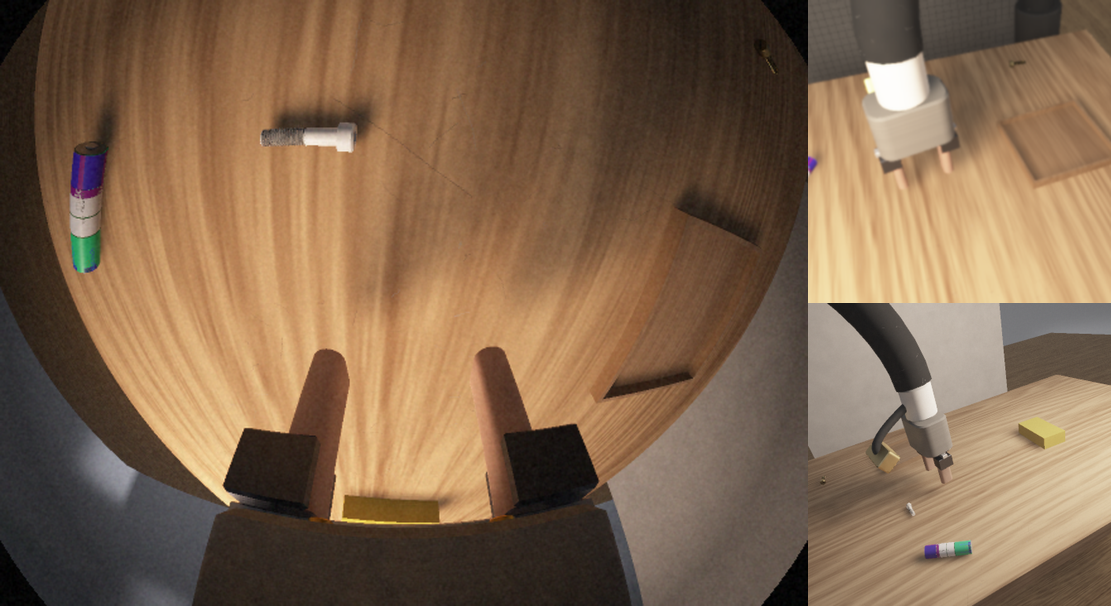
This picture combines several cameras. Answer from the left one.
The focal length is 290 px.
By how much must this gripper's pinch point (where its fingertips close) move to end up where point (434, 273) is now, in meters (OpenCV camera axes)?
(0.009, -0.036, 0.004)

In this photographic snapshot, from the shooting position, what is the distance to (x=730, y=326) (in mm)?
137

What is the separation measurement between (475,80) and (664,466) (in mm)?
848

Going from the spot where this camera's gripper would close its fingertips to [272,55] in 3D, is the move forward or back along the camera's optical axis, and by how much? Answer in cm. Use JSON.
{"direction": "back", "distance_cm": 4.3}

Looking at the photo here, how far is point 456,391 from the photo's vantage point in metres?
0.15

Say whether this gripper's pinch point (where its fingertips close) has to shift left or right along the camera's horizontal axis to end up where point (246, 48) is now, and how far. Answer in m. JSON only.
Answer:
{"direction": "left", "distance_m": 0.054}

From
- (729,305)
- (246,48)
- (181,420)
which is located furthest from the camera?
(181,420)

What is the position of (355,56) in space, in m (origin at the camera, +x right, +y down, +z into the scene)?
(-0.015, -0.075, 0.066)

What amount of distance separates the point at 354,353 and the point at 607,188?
131 millimetres

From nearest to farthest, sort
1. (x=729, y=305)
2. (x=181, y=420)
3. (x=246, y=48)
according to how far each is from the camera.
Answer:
(x=246, y=48) → (x=729, y=305) → (x=181, y=420)

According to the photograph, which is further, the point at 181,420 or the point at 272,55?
the point at 181,420

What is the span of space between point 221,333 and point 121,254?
72mm

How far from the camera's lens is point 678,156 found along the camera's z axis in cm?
7.6

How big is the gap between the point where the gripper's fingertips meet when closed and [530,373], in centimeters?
7.7

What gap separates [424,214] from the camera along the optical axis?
0.10 meters

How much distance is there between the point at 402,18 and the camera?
0.06 meters

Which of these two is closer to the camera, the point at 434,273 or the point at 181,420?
the point at 434,273

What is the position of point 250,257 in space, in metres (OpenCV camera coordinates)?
(-0.061, -0.018, 0.104)

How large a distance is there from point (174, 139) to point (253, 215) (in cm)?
4.8

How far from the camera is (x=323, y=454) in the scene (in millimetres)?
68

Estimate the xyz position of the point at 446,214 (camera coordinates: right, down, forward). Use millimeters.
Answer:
(15, -31, 97)

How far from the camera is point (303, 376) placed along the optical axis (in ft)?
0.47

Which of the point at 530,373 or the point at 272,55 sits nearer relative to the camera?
the point at 272,55

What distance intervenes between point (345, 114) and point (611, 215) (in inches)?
4.24

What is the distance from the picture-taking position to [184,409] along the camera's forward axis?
6.68 inches

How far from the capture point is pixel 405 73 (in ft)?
0.23

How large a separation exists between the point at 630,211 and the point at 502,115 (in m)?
0.07
